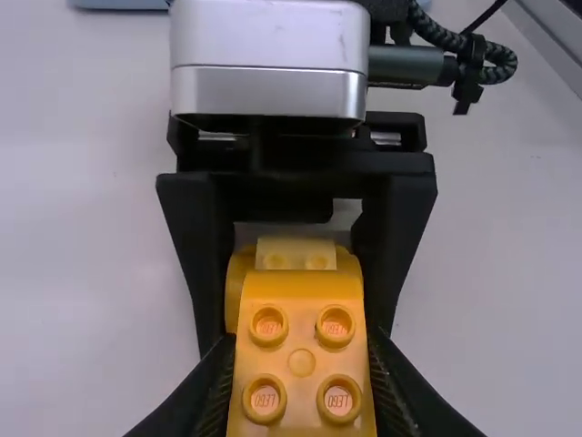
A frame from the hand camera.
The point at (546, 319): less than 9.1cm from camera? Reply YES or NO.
NO.
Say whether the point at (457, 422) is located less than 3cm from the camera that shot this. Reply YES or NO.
NO.
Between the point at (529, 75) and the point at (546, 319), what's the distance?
Approx. 24.6cm.
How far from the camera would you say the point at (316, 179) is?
Approx. 12.9cm.
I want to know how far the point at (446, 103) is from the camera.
Approx. 28.3cm.
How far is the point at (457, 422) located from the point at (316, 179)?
Approx. 9.0cm.
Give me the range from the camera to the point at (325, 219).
Approx. 18.0cm.
